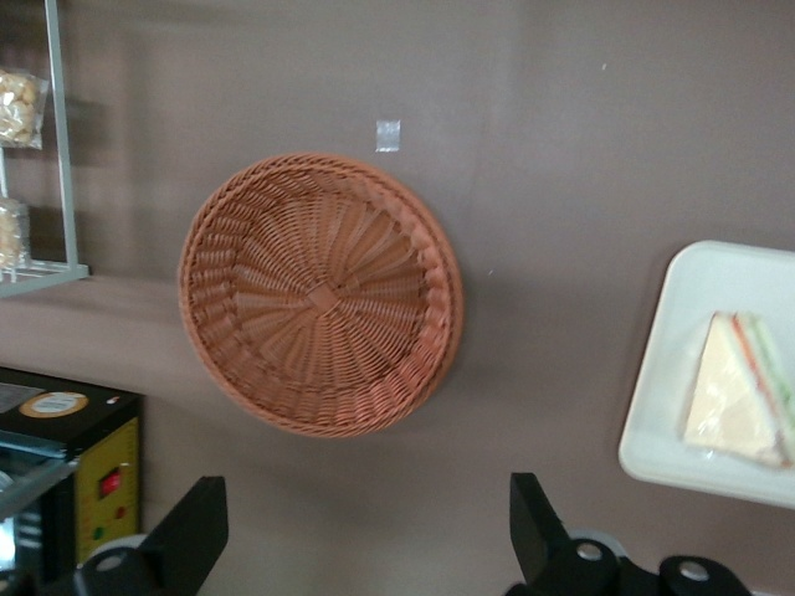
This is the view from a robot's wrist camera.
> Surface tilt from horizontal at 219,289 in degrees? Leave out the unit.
56
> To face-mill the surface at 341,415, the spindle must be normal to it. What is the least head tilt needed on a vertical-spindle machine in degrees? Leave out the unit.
60
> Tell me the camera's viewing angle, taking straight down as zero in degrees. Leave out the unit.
15
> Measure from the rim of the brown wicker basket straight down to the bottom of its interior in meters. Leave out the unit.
0.05
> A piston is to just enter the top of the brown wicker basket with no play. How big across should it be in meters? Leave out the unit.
0.27
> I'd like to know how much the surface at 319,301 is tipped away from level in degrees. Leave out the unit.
0
